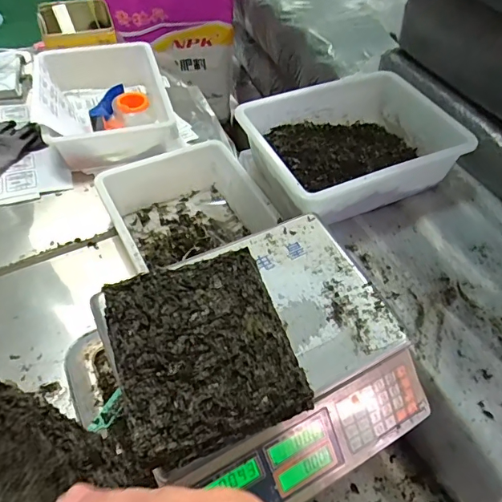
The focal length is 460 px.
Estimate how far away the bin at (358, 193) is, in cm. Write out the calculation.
Endpoints: (257, 183), (453, 118)
Physical size ≈ 39.4 cm
Size in pixels = √((453 − 257)² + (183 − 118)²) = 206 px
Depth = focal length × physical size / size in pixels = 460 × 39.4 / 206 = 88.0 cm
